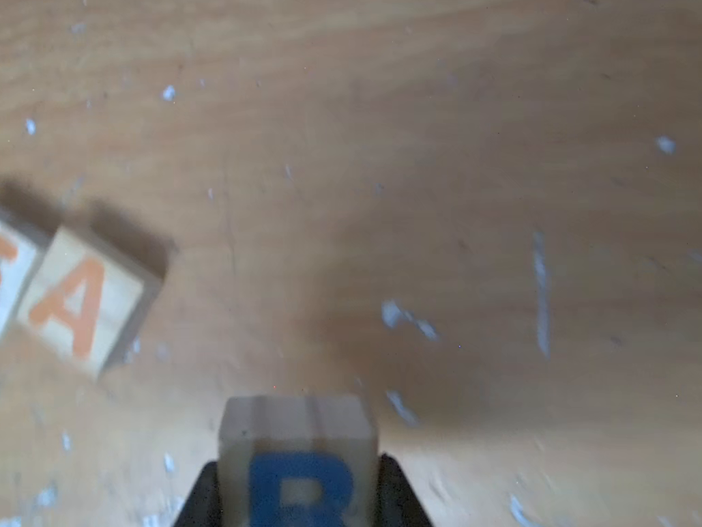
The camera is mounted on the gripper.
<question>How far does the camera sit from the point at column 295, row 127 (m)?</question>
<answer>0.133</answer>
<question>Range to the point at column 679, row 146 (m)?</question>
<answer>0.138</answer>
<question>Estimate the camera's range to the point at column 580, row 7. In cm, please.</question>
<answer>13.5</answer>
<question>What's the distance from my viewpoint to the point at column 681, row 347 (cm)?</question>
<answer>14.1</answer>
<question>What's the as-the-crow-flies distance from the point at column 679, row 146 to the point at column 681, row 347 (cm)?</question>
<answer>5.1</answer>
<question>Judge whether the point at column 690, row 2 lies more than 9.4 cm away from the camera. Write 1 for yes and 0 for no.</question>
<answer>1</answer>
